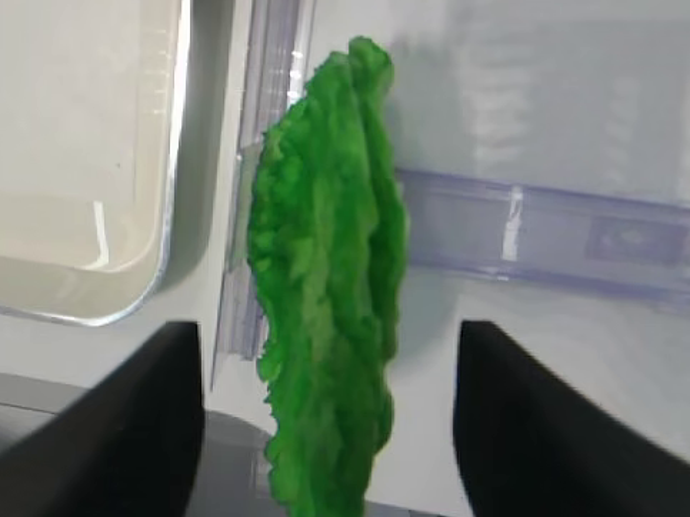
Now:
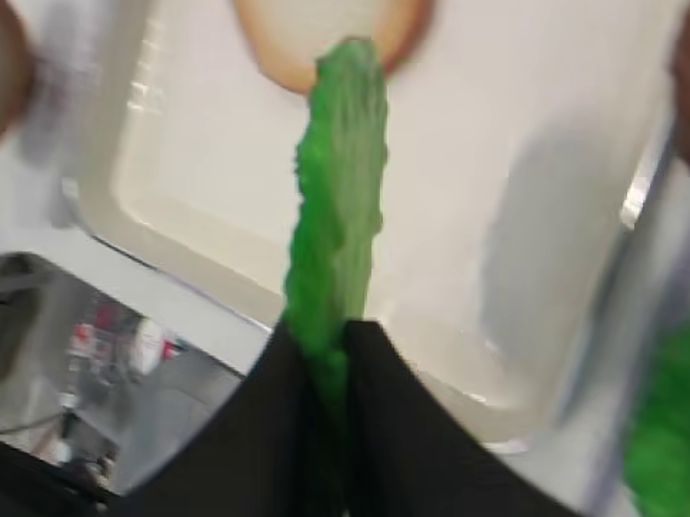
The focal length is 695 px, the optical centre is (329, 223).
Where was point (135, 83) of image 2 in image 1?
out of view
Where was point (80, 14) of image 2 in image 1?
out of view
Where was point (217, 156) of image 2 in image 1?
out of view
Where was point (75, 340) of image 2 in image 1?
out of view
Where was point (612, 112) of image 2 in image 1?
out of view
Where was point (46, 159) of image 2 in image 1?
out of view
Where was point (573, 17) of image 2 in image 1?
out of view
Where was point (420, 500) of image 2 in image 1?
on the gripper
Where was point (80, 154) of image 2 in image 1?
out of view
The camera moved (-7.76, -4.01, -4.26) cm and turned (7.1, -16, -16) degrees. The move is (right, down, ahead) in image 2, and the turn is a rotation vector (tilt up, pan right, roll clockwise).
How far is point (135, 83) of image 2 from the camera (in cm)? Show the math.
Same point in image 1: out of view, so can't triangulate
Depth by eye ≈ 36.4 cm
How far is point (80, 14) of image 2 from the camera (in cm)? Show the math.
Same point in image 1: out of view, so can't triangulate
Depth by eye ≈ 37.7 cm
